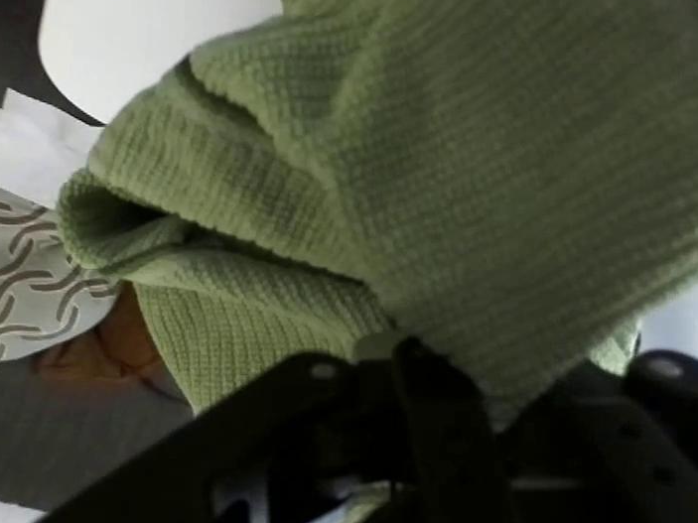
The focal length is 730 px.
Q: Along the viewing direction, how far away is point (571,1), in cm? Digits only.
A: 11.0
Q: Estimate the camera's range to point (76,354). Report lengths in cm. Digits only.
A: 138.1
Q: What is the true 3D distance from point (429,324) to point (420,301), in cm? Digits only.
A: 0.4
Q: Which is the more distant of point (52,54) and point (420,301)?
A: point (52,54)
Q: What's the camera depth reading for point (621,294), in cm? Digits only.
A: 11.0
Q: Can you estimate how far point (621,294) is from point (571,1), in cm? Digits only.
A: 4.5
Q: Tell me the distance from the viewpoint to point (429,324). Report lengths in cm. Digits only.
A: 12.4
Q: depth of point (643,80)
Report lengths in cm. Digits only.
A: 10.6
